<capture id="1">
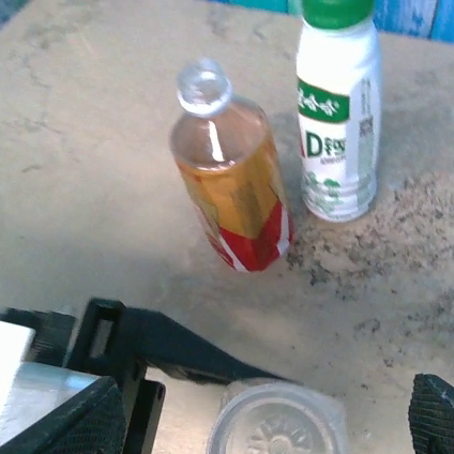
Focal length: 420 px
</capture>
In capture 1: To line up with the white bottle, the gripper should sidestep right.
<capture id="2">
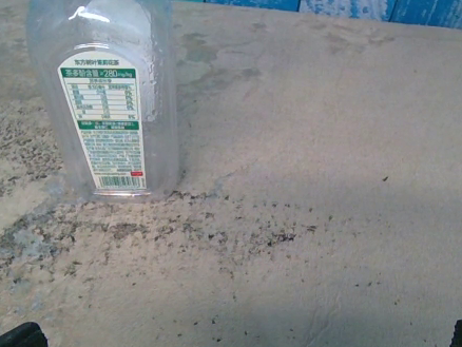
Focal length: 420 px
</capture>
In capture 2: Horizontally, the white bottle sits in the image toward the left.
